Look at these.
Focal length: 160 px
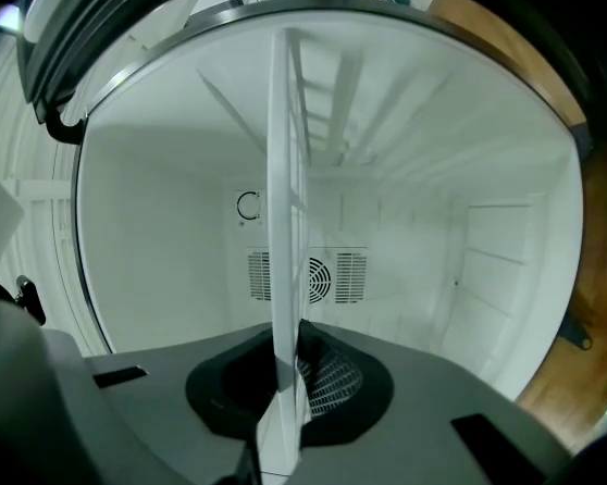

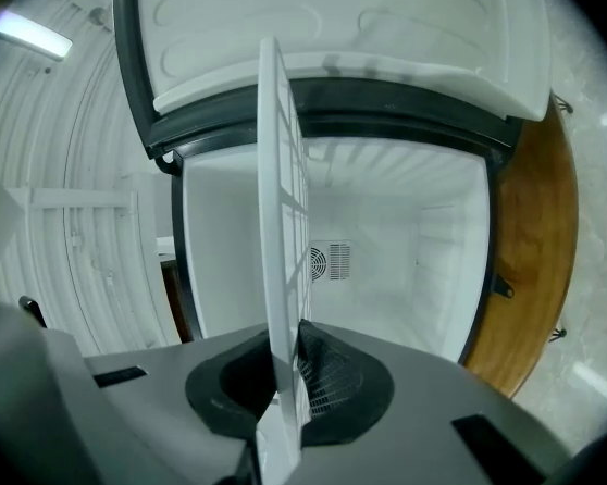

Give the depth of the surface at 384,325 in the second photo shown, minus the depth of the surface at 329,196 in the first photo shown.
5.6 inches
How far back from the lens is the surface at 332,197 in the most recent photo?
14.5 inches
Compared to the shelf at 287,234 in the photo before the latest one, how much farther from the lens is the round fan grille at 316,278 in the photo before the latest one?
7.4 inches
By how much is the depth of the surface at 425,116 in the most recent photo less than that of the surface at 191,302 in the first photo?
3.6 inches
